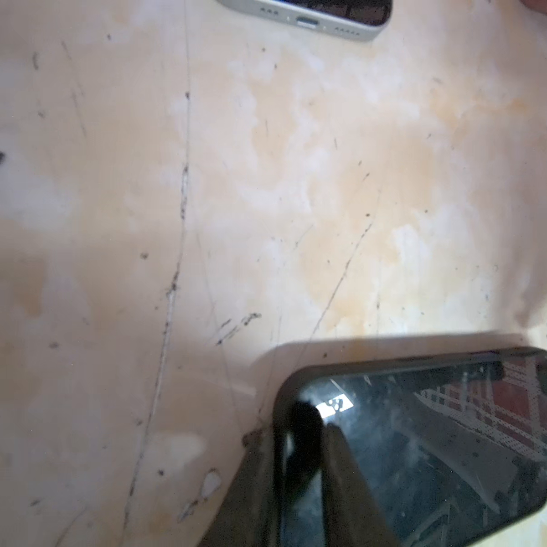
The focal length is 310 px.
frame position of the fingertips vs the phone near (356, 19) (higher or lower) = lower
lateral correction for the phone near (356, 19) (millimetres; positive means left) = -22
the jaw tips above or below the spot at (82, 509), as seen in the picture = above
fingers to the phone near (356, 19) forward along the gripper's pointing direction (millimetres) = 72
